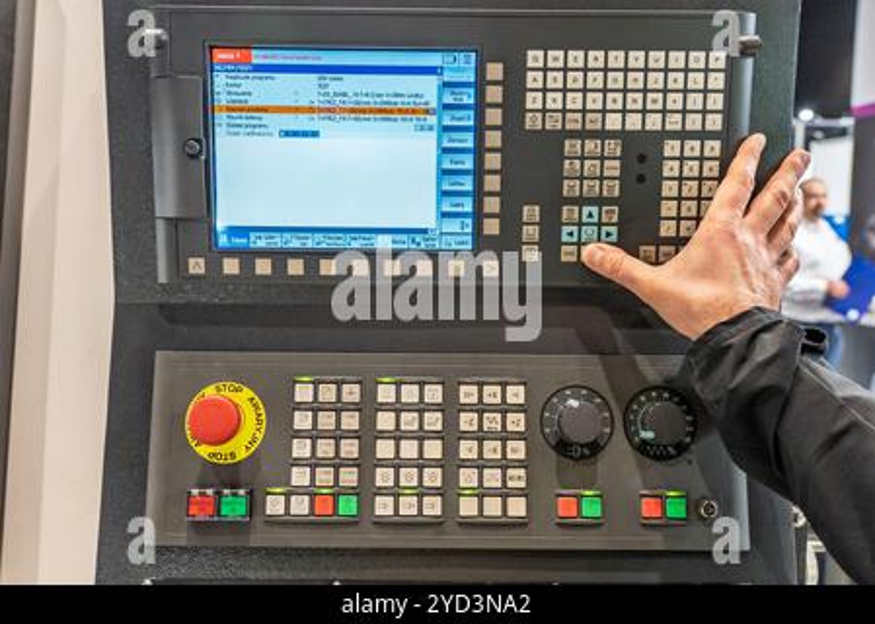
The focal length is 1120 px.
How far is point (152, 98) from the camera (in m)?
0.887
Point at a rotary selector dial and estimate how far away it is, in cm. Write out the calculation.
Pixel: (661, 424)
Endpoints: (646, 390), (677, 457)
Size in the image = √((677 − 646)² + (457 − 390)²) = 74 px
Real size ≈ 5.8 cm
Distance from the camera = focal length × real size / size in the image = 1120 × 5.8 / 74 = 87.8 cm
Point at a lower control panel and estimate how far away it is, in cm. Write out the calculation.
Pixel: (435, 453)
Endpoints: (154, 441), (733, 465)
Size in the image = √((733 − 154)² + (465 − 441)²) = 579 px
Real size ≈ 46.1 cm
Distance from the camera = focal length × real size / size in the image = 1120 × 46.1 / 579 = 89.2 cm
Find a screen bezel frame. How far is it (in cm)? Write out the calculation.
Pixel: (338, 47)
Endpoints: (203, 147), (482, 145)
Size in the image = √((482 − 203)² + (147 − 145)²) = 279 px
Real size ≈ 22.0 cm
Distance from the camera = focal length × real size / size in the image = 1120 × 22.0 / 279 = 88.3 cm
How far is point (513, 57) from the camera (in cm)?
88.7
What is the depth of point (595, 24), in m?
0.885
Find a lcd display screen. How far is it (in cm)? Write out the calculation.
Pixel: (343, 149)
Endpoints: (211, 149), (476, 149)
Size in the image = 476 − 211 = 265 px
Real size ≈ 20.9 cm
Distance from the camera = focal length × real size / size in the image = 1120 × 20.9 / 265 = 88.3 cm
